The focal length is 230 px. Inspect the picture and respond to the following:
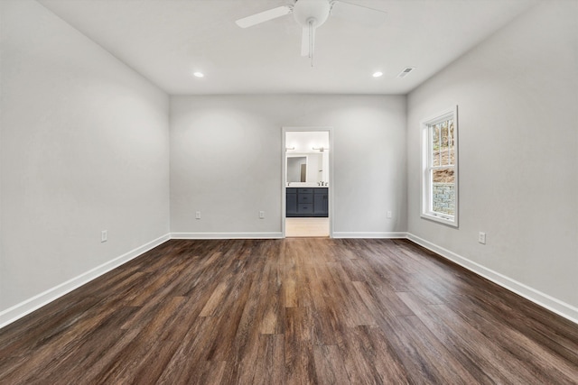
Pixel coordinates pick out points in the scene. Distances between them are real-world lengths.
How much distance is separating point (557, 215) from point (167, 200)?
4869mm

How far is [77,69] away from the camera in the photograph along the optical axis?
229 centimetres

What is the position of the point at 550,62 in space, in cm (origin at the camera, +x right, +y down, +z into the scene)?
(214, -106, 188)

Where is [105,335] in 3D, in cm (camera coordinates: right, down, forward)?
(-121, 95, 152)

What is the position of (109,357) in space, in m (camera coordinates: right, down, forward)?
(-1.03, 0.95, 1.32)

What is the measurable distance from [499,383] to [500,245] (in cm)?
168

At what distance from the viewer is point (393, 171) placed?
4.16 m

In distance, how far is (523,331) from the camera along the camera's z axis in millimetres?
1551

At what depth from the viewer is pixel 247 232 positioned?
13.8 ft

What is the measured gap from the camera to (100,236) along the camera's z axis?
8.51 ft

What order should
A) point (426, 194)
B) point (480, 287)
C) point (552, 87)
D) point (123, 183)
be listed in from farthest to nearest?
point (426, 194) > point (123, 183) > point (480, 287) > point (552, 87)

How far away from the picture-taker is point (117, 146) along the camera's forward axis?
9.37 ft

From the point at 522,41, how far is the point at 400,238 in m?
3.01

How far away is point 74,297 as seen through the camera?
207 cm

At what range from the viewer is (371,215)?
13.8 feet

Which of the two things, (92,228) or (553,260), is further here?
(92,228)

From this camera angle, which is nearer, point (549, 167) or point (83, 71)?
point (549, 167)

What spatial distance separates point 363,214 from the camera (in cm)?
419

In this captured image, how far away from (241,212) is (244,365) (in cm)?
306

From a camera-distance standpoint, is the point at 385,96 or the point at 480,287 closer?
the point at 480,287

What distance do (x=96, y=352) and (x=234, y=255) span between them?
6.27 feet

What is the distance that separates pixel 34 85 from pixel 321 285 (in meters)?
3.05

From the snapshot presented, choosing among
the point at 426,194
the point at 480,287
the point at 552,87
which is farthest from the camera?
the point at 426,194
